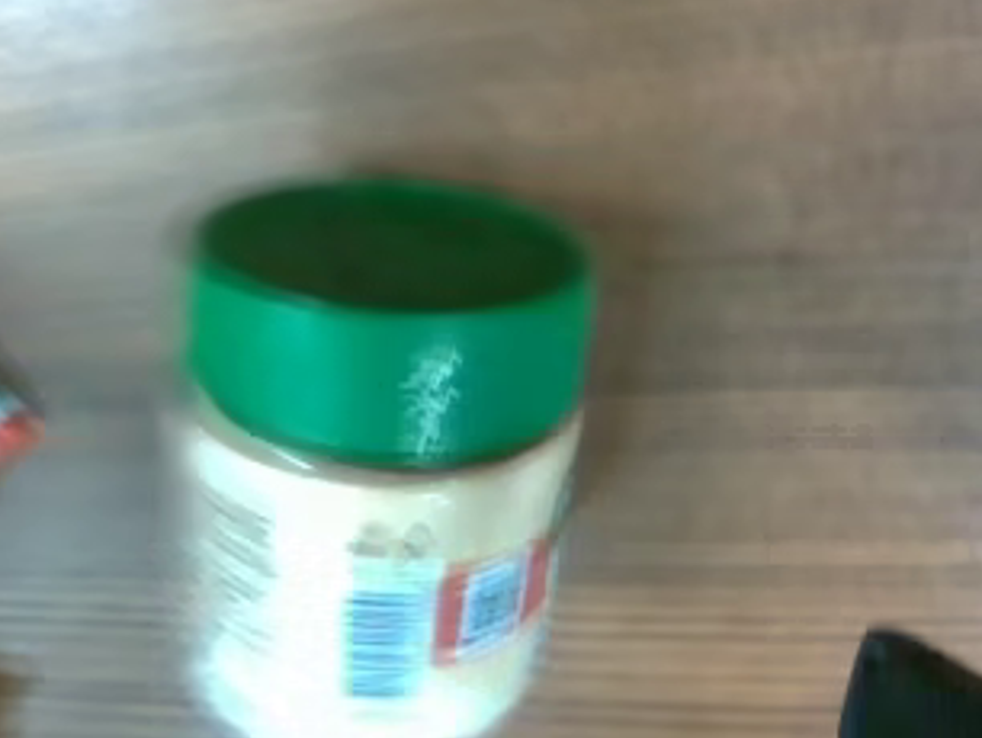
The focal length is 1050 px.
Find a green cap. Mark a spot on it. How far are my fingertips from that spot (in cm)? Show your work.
Where the fingertips would meet: pixel (340, 674), depth ~ 9.5 cm
Green cap: pixel (393, 293), depth ~ 14.9 cm
Ahead = object depth - fingertip depth = 14.9 - 9.5 = 5.4 cm
Right of the fingertips ~ 0.7 cm
Down from the fingertips ~ -3.5 cm
Straight-line distance = sqrt(ahead**2 + right**2 + down**2) = sqrt(5.4**2 + 0.7**2 + (-3.5)**2) = 6.5 cm
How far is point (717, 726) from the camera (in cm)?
22.7
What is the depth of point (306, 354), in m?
0.145
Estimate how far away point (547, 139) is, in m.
0.192
